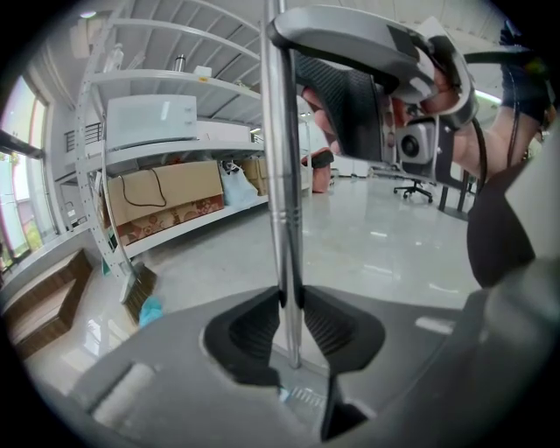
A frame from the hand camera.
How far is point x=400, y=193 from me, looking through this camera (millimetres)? Around 1725 mm.
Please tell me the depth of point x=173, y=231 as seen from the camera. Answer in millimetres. Maybe 546 mm.
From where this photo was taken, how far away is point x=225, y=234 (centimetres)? Roughly 86.1 cm.
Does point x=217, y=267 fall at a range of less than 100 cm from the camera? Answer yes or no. Yes.
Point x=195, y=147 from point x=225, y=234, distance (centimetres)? Looks like 56.2 cm.
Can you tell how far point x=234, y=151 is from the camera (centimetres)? I'd estimate 84.9 cm.
